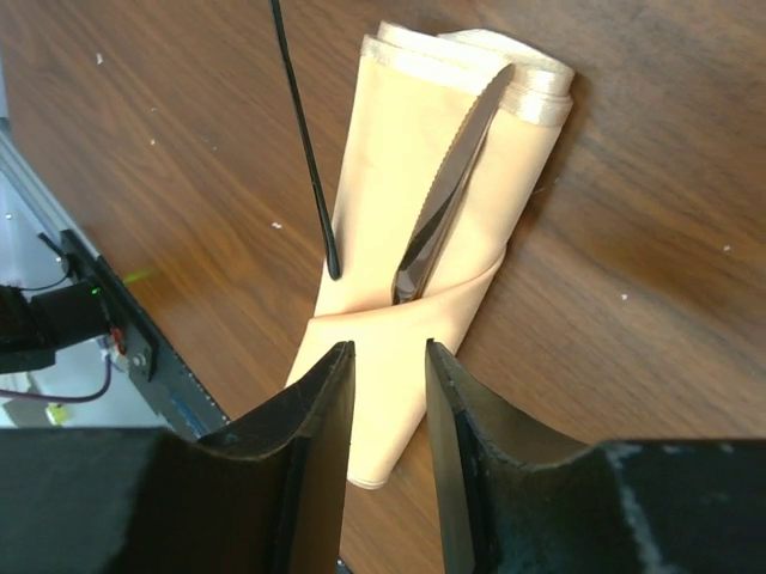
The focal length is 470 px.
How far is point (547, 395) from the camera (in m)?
0.217
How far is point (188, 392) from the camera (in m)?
0.475
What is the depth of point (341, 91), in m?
0.235
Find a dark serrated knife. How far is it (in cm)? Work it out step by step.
Pixel: (450, 182)
Endpoints: (401, 303), (492, 79)
Size in the image = √((492 − 401)² + (303 − 79)²) = 242 px
True size ≈ 10.9 cm
Depth = focal length × true size ÷ size in the image = 470 × 10.9 ÷ 242 = 21.2 cm
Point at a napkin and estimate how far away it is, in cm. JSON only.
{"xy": [419, 83], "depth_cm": 18.8}
